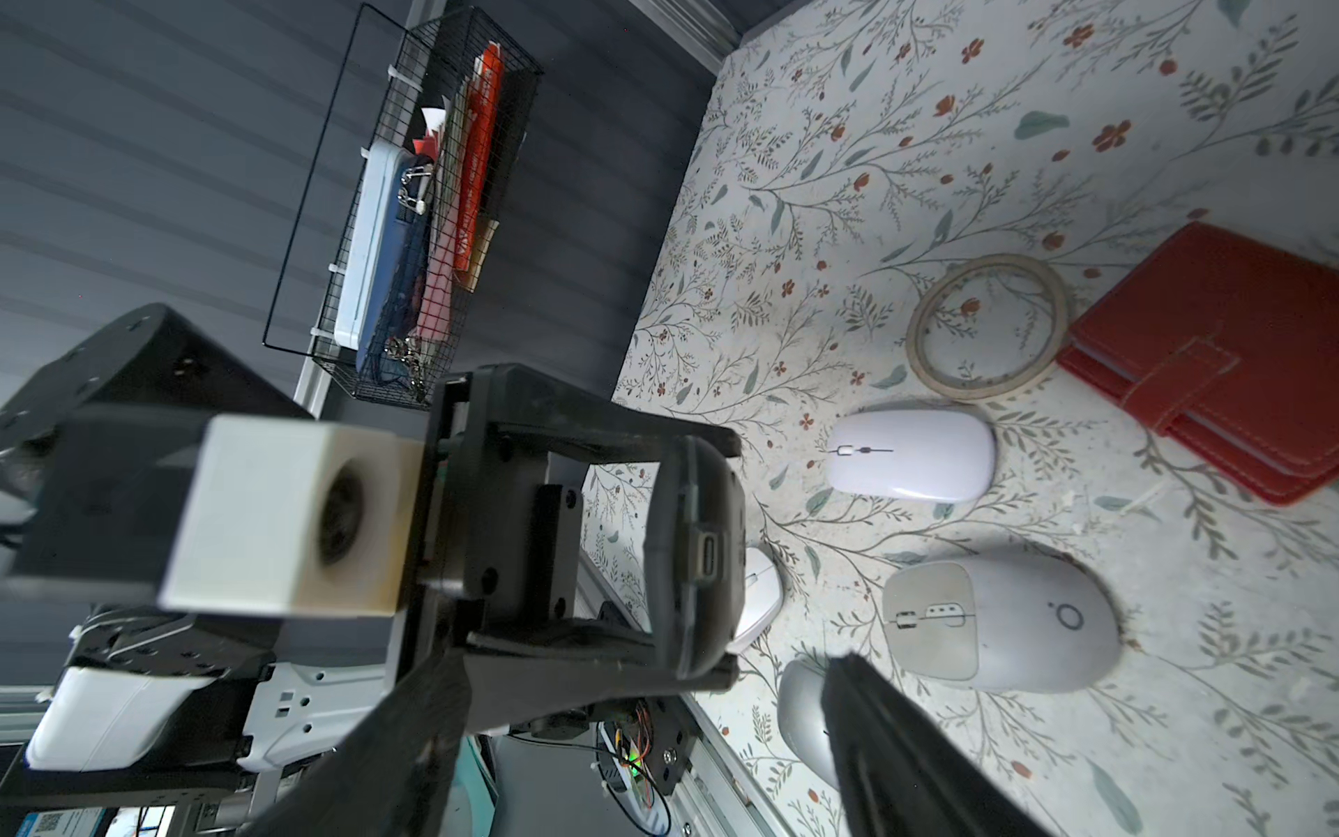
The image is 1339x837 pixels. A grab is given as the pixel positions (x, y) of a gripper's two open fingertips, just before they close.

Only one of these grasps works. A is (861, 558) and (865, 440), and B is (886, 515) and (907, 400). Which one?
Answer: B

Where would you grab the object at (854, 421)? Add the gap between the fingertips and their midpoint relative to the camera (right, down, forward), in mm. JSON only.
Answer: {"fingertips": [[898, 517], [909, 400]], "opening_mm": 77, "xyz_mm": [177, 31, 324]}

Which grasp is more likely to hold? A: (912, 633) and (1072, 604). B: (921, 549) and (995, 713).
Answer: B

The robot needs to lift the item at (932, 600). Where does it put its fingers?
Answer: [[962, 539], [1009, 712]]

